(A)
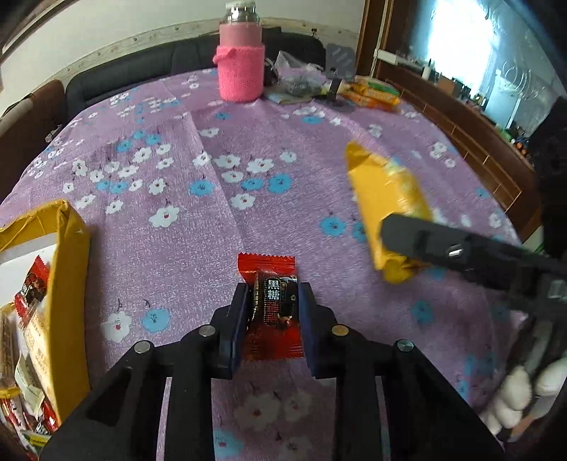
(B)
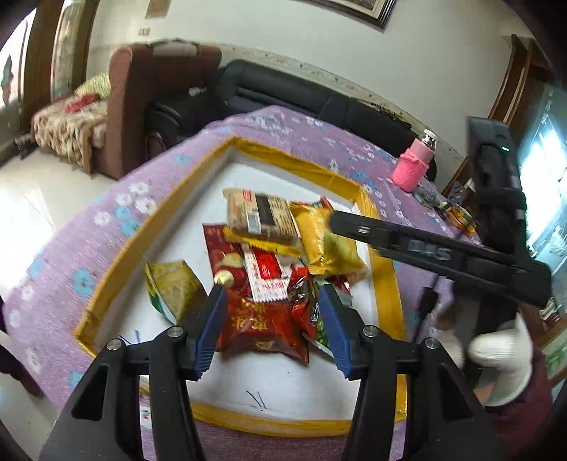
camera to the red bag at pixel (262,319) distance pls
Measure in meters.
about 0.132 meters
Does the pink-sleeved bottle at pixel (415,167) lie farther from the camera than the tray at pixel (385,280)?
yes
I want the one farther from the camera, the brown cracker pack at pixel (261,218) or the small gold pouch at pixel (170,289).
the brown cracker pack
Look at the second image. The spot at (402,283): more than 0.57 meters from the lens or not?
no
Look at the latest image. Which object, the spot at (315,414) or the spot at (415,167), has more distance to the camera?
the spot at (415,167)
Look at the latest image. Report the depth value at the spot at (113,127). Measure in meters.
about 0.906 meters
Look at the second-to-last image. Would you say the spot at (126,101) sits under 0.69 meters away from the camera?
yes
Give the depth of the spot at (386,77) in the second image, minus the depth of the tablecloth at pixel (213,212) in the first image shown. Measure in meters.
1.045 meters
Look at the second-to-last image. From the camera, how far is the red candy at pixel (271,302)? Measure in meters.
about 0.111 meters
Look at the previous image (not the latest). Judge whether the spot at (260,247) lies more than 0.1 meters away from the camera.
yes
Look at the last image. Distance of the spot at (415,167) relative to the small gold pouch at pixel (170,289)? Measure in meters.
about 0.591 meters
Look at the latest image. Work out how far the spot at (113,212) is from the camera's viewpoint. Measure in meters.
about 0.175 meters
